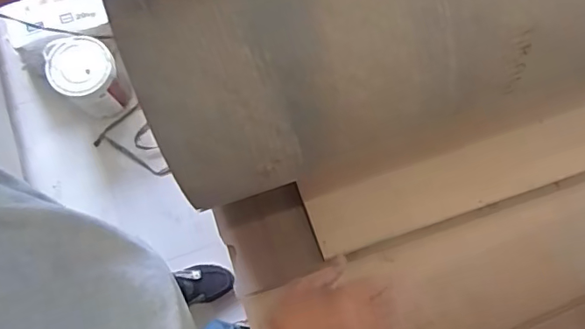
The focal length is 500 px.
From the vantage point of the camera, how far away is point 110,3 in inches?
14.41

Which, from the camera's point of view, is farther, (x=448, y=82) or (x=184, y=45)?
(x=448, y=82)

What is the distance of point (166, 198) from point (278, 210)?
0.885 metres

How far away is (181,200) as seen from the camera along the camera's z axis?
1477mm

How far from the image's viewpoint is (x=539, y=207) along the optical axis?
2.216ft

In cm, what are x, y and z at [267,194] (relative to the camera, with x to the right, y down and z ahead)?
(-3.3, 4.0, 66.4)

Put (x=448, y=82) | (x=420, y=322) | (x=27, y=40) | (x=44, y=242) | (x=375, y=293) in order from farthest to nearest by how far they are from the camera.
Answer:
(x=27, y=40) > (x=420, y=322) > (x=375, y=293) > (x=448, y=82) > (x=44, y=242)

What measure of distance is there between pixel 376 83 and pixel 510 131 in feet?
1.115

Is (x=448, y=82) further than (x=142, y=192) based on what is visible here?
No

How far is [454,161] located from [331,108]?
29.8 centimetres

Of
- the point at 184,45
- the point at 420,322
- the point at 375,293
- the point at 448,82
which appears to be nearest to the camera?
the point at 184,45

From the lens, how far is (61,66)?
132.4cm

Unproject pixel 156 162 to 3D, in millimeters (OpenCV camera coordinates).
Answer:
(-411, -7, 1495)

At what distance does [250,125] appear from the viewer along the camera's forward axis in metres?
0.410

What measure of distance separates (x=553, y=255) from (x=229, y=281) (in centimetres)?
90.5

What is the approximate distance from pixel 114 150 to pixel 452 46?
127.0cm

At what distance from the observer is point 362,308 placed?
48.0 centimetres

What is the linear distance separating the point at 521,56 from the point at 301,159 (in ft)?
0.716

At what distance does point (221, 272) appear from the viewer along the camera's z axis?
4.558ft

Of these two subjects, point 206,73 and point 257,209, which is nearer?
point 206,73

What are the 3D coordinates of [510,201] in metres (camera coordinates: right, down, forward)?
(0.295, 0.050, 0.668)

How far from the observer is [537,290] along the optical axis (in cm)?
67.0

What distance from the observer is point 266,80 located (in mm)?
390
